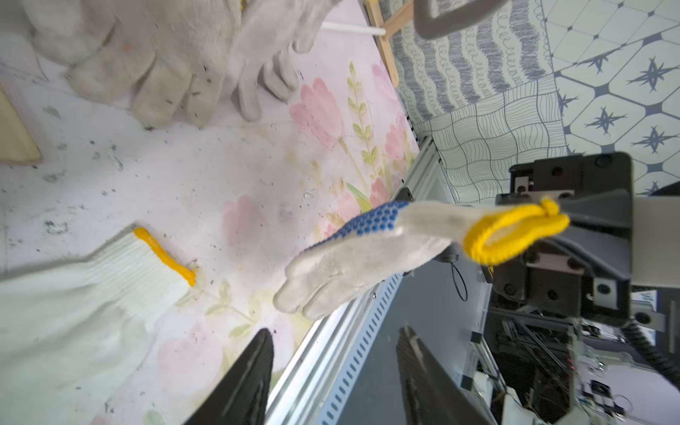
**Question:** Left/right offset of the plain white knitted glove at [81, 313] with respect to the end effector? Reply in plain English.
**Answer:** Lining my fingers up with the plain white knitted glove at [81, 313] takes a sideways move of 20.4 centimetres to the left.

**Question:** How much distance separates the camera from the plain white knitted glove at [81, 313]? Reply in plain English.
**Answer:** In this image, the depth of the plain white knitted glove at [81, 313] is roughly 19.1 centimetres.

